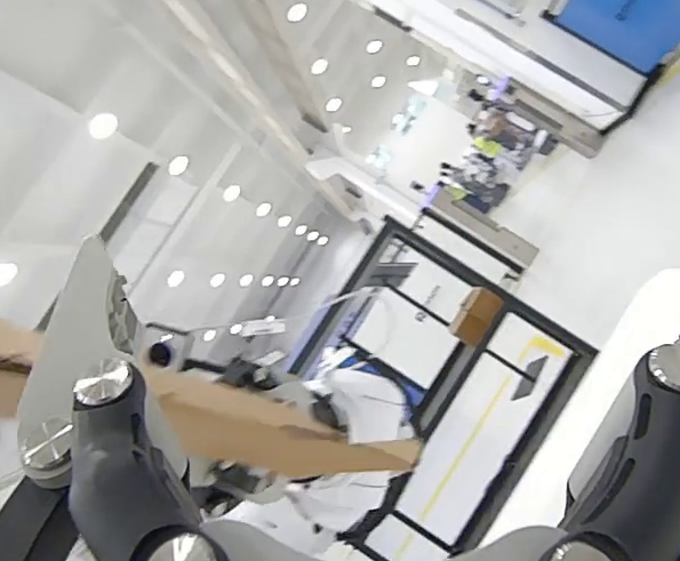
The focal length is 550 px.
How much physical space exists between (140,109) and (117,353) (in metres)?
4.820

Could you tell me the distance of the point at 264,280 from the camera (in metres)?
6.408

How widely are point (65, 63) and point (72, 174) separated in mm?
893

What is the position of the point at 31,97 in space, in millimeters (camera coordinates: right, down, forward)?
(-2031, -1172, 3623)

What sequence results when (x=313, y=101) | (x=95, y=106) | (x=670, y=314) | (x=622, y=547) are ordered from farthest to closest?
1. (x=313, y=101)
2. (x=95, y=106)
3. (x=670, y=314)
4. (x=622, y=547)

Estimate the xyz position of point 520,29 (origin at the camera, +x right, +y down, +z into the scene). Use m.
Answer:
(1.173, -1.689, 3.447)

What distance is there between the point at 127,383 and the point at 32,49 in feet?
13.500

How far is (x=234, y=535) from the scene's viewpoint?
7.2 cm

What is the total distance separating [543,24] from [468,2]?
72.3 centimetres

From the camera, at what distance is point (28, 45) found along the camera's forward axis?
339.8 centimetres

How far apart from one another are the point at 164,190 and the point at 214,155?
62.8 centimetres

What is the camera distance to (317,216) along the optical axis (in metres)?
6.263

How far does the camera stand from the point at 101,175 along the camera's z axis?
4.479 metres

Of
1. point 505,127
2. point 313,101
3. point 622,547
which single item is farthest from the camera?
point 313,101

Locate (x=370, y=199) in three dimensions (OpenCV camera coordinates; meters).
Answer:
(0.240, -0.849, 5.991)

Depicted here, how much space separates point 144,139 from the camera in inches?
182.39

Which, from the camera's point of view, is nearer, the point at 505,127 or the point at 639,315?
the point at 639,315

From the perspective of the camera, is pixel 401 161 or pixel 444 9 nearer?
pixel 444 9

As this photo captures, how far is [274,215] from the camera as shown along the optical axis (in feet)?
20.109

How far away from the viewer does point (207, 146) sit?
17.522ft

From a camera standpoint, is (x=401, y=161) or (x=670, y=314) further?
(x=401, y=161)

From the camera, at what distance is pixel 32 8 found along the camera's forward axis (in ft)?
10.744

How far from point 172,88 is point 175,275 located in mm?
1947
